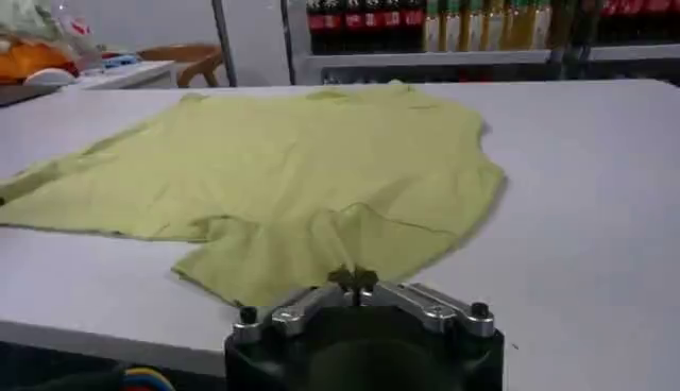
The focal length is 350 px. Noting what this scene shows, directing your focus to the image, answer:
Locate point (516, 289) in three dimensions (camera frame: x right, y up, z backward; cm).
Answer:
(10.8, -5.4, -21.8)

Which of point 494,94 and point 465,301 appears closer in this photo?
point 465,301

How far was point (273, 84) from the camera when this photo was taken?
2059 mm

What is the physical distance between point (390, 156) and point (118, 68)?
1.110m

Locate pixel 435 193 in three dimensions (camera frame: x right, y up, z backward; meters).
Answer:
(0.082, 0.008, -0.317)

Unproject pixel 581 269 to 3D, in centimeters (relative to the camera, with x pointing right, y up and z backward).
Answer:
(15.6, -4.4, -22.9)

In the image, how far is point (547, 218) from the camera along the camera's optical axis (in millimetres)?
279

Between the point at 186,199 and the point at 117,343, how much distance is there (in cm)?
15.7

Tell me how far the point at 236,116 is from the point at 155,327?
0.412 meters

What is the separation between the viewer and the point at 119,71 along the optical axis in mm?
1035

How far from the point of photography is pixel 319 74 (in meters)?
1.588

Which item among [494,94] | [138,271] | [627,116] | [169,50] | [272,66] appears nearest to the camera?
[138,271]

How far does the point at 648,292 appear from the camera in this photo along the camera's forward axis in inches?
8.21

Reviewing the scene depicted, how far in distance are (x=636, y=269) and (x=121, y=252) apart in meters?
0.371

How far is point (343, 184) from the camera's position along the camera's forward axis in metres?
0.345

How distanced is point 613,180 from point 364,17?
46.02 inches

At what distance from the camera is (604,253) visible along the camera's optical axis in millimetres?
240

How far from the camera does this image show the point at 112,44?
2.177 m

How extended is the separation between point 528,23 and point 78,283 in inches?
55.47

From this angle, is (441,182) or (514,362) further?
(441,182)

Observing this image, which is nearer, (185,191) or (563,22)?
(185,191)

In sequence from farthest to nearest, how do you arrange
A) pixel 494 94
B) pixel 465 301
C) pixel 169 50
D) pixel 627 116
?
pixel 169 50, pixel 494 94, pixel 627 116, pixel 465 301

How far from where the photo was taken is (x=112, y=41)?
7.134ft
